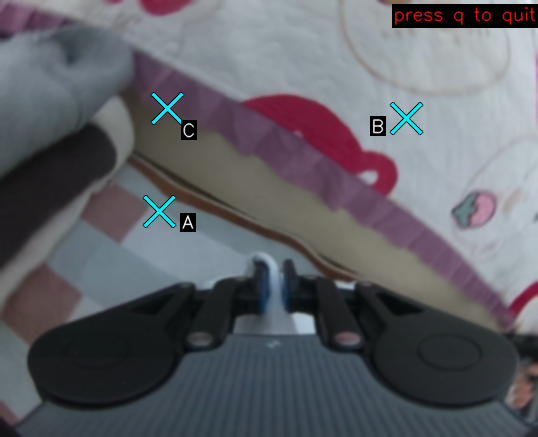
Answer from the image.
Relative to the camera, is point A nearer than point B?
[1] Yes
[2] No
2
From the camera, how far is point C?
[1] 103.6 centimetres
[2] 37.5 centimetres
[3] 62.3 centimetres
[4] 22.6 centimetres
4
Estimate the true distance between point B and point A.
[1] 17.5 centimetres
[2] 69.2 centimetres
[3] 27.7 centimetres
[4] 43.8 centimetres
3
